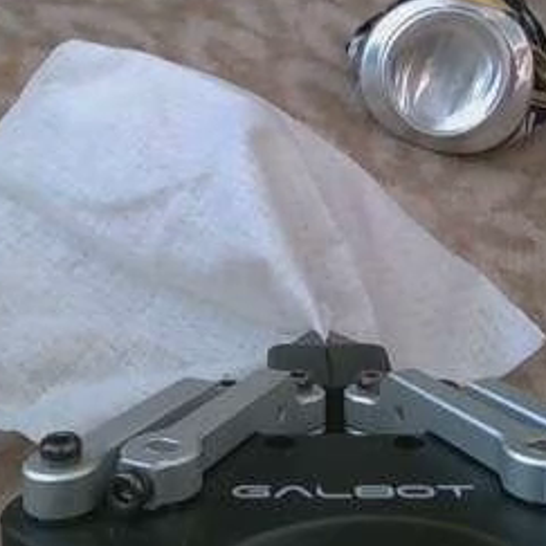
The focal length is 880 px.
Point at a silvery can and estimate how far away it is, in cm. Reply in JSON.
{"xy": [455, 64], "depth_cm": 33.9}
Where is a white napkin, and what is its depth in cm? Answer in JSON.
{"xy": [133, 232], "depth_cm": 25.9}
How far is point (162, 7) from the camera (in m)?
0.421
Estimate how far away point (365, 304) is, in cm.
23.4
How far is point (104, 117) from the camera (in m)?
0.290
